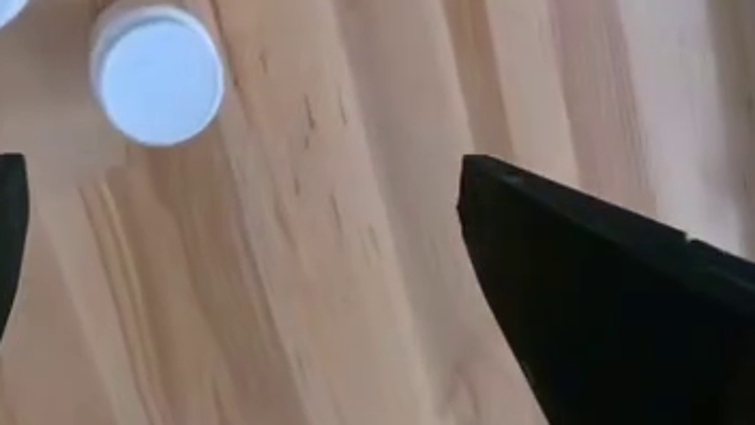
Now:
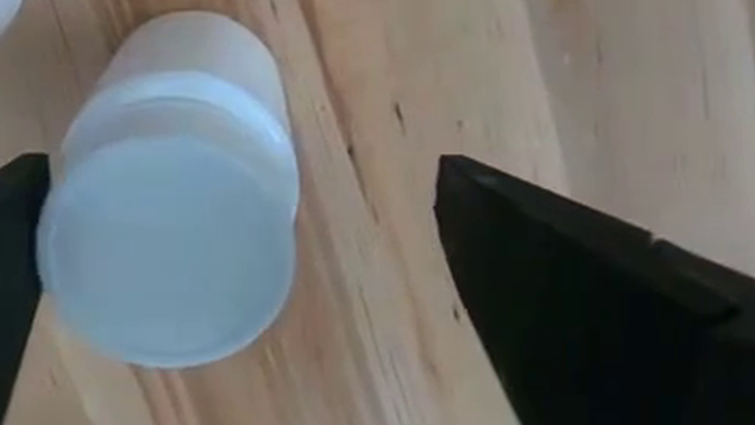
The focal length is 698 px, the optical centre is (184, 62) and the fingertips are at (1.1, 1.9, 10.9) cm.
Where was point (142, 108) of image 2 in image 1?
[144, 19]
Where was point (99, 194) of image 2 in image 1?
[136, 52]
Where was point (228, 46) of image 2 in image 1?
[175, 6]
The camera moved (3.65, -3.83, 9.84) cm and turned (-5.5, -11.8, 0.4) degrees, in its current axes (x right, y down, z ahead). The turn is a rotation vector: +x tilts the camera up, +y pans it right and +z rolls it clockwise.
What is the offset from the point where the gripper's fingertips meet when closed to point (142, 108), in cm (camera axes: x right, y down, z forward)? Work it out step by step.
In image 1: (144, 19)
Lens distortion: small
With the camera's turn undone = (144, 19) rotated by (5.5, 11.8, -0.4) degrees = (288, -50)
Parallax in y = -50 - 108 = -158 px
Pixels from centre = -50 - 62 = -112 px
Depth = (focal length * move down - pixels from centre * move ahead) / parallax = (698 * (-3.83) - (-112) * 9.84) / (-158) = (-2673.34 - (-1102.08)) / (-158) = -1571.26 / (-158) = 9.9 cm
Right of the camera = (x - centre x) * depth / focal length = (142 - 184) * 9.9 / 698 = -0.6 cm
Down from the camera = (y - centre y) * depth / focal length = (108 - 62) * 9.9 / 698 = 0.7 cm
From the fingertips = (right, down, depth) - fingertips = (-0.6, 0.7, 9.9) - (1.1, 1.9, 10.9) = (-1.7, -1.2, -1.0) cm
Between the fingers? maybe
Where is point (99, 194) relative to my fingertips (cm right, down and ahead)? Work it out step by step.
In image 1: (136, 52)
Lens distortion: small
With the camera's turn undone = (136, 52) rotated by (5.5, 11.8, -0.4) degrees = (280, -16)
Parallax in y = -16 - 194 = -210 px
Pixels from centre = -16 - 62 = -78 px
Depth = (focal length * move down - pixels from centre * move ahead) / parallax = (698 * (-3.83) - (-78) * 9.84) / (-210) = (-2673.34 - (-767.52)) / (-210) = -1905.82 / (-210) = 9.1 cm
Right of the camera = (x - centre x) * depth / focal length = (99 - 184) * 9.1 / 698 = -1.1 cm
Down from the camera = (y - centre y) * depth / focal length = (194 - 62) * 9.1 / 698 = 1.7 cm
From the fingertips = (right, down, depth) - fingertips = (-1.1, 1.7, 9.1) - (1.1, 1.9, 10.9) = (-2.2, -0.2, -1.8) cm
Between the fingers? maybe
